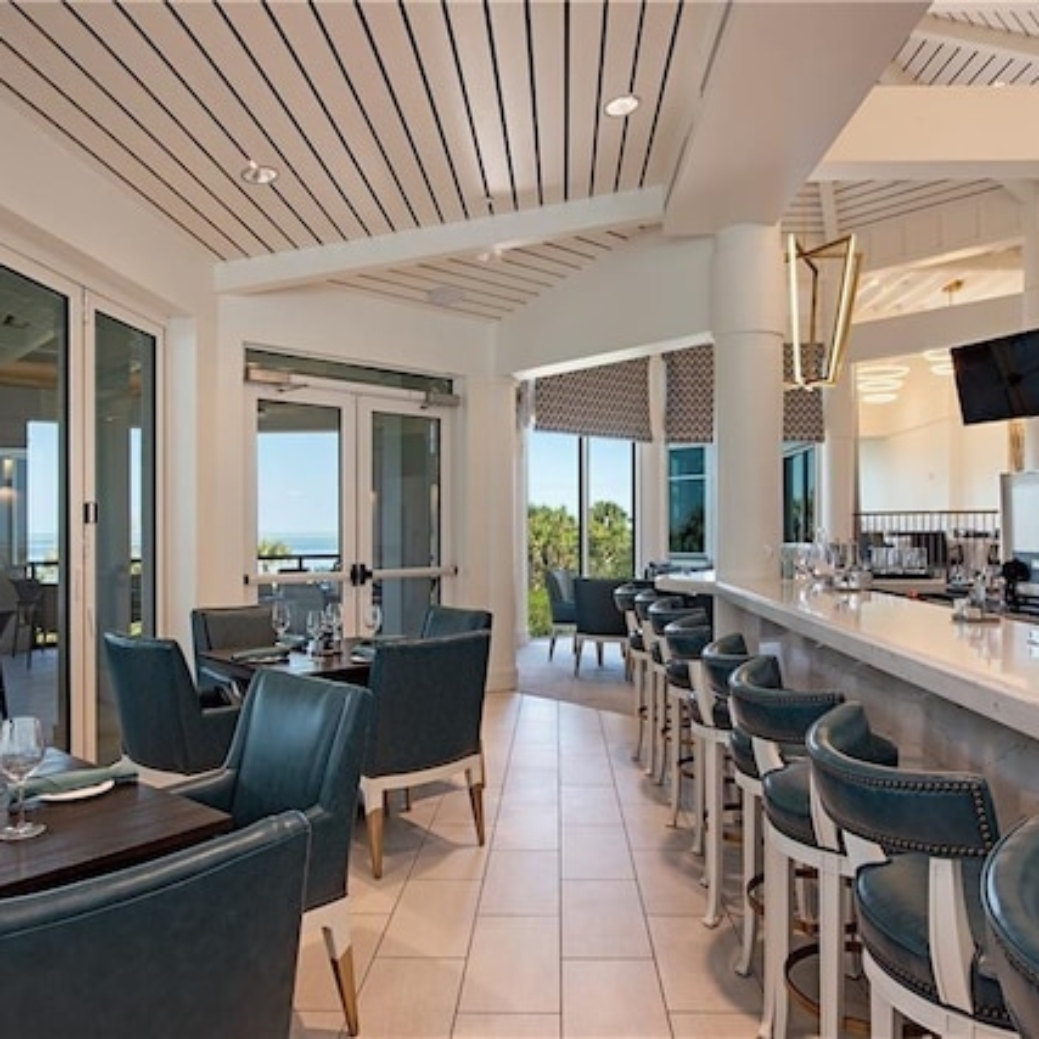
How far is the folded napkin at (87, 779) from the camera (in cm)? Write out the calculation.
Edge pixels: (23, 793), (137, 774)
Physical span ≈ 28.2 cm
Apparent span = √((137 - 23)² + (793 - 774)²) = 116 px
Focal length ≈ 860 px
Distance = focal length × physical span / apparent span = 860 × 28.2 / 116 = 209.1 cm
